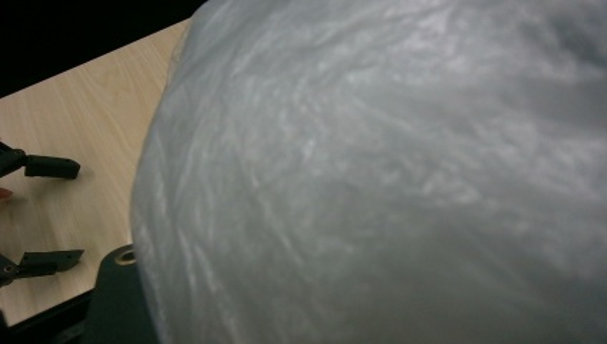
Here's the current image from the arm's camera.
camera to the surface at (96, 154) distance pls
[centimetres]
33.5 cm
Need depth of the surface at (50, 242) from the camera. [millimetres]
288 mm
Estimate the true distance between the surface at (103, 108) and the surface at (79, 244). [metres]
0.166 m
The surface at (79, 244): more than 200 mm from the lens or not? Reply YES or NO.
YES
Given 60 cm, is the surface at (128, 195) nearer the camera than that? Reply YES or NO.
YES
